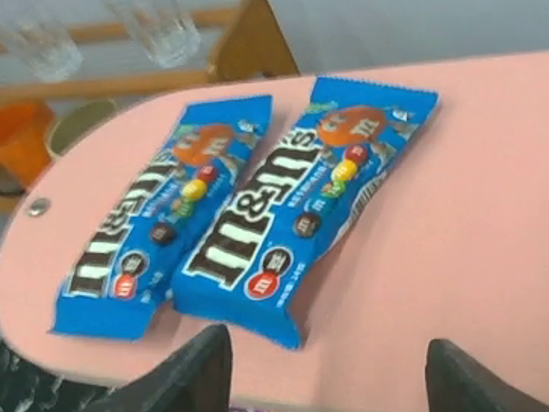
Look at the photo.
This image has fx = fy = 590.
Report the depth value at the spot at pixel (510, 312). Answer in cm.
19.5
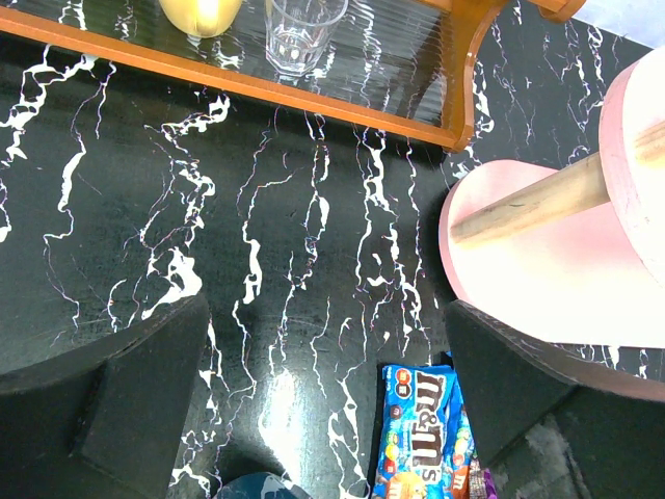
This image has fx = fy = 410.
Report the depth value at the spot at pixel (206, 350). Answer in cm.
29.9
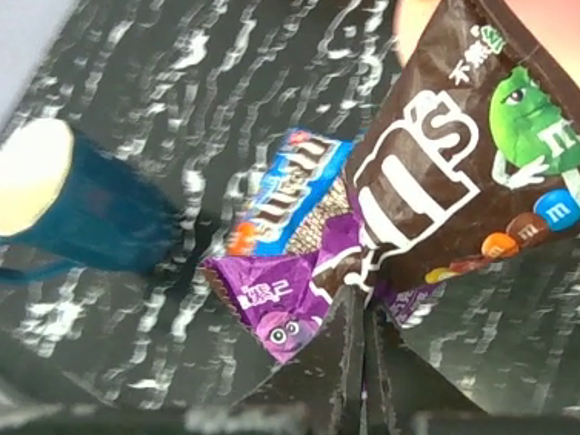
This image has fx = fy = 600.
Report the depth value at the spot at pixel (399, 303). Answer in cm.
14.7
